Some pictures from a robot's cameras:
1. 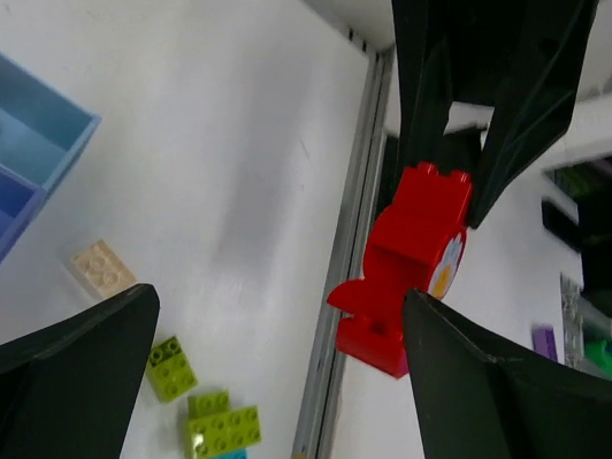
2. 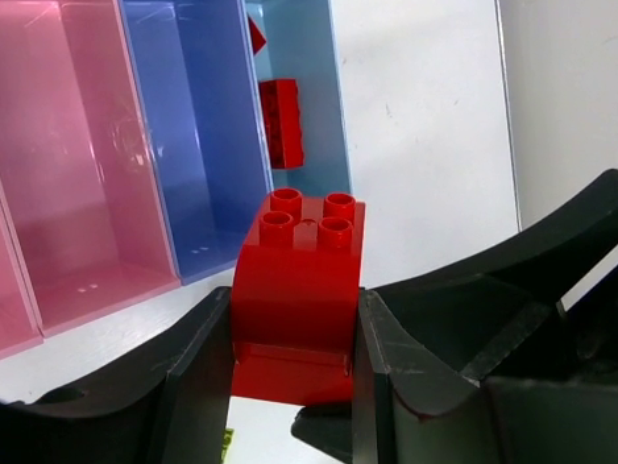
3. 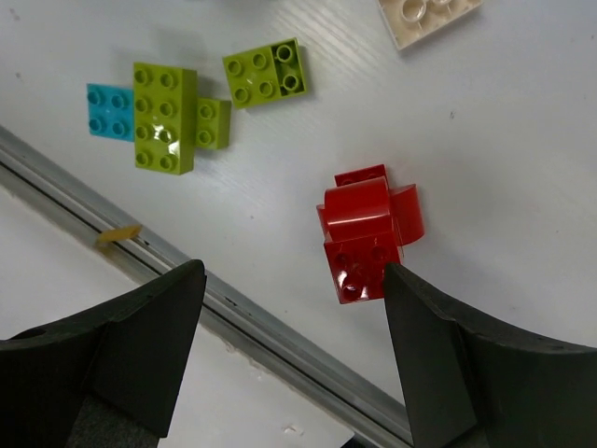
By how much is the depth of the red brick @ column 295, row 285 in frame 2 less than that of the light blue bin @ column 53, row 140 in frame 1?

24.6 cm

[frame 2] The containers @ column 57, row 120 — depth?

Approximately 30.0 cm

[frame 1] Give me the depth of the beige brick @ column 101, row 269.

Approximately 35.6 cm

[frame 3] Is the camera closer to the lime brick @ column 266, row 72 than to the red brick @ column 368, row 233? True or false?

False

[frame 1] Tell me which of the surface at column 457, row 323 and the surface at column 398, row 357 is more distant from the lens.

The surface at column 398, row 357

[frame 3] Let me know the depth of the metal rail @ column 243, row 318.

Approximately 30.0 cm

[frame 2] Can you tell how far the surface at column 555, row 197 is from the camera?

Approximately 73.2 cm

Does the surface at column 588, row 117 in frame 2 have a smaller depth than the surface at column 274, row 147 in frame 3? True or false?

False

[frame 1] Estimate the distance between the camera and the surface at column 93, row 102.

Approximately 41.5 cm

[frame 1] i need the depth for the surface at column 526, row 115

Approximately 20.9 cm

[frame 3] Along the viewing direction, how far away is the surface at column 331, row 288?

Approximately 27.7 cm

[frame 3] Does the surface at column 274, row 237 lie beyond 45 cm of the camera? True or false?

False

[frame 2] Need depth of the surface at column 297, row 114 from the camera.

Approximately 38.3 cm

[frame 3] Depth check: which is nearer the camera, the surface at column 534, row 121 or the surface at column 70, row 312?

The surface at column 534, row 121

